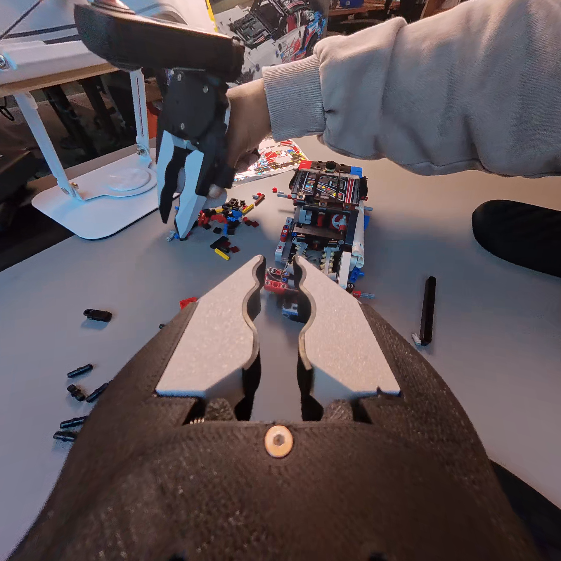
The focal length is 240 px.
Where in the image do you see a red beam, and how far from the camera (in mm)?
[276, 286], 225 mm

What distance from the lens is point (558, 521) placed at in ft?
0.447

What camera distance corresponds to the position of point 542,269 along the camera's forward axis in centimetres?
28.1

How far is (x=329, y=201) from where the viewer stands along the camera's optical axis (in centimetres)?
24.5

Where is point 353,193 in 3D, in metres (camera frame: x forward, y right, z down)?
(0.251, 0.078, -0.093)

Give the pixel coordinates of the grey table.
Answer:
(467, 362)

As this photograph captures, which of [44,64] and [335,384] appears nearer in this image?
[335,384]

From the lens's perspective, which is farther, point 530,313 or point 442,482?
point 530,313

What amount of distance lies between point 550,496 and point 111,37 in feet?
1.359

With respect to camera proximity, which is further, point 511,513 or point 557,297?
point 557,297

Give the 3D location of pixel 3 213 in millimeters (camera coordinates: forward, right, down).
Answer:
(295, -347, -84)

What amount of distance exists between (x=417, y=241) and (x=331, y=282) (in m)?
0.263

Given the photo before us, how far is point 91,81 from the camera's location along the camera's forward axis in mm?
1441

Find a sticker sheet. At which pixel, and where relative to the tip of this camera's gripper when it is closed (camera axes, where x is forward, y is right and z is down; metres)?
(273, 161), offset (0.268, -0.013, -0.199)

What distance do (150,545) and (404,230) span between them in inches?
14.37

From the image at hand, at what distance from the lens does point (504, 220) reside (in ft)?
1.024

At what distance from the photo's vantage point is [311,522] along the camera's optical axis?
0.040 meters

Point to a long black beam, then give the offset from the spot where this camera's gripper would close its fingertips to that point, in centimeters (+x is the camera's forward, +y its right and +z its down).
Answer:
[427, 309], offset (8.4, 14.8, 4.4)

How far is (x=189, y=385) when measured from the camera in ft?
0.213

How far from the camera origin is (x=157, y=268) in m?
0.271

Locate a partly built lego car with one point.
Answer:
[325,218]

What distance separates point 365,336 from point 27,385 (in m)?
0.266
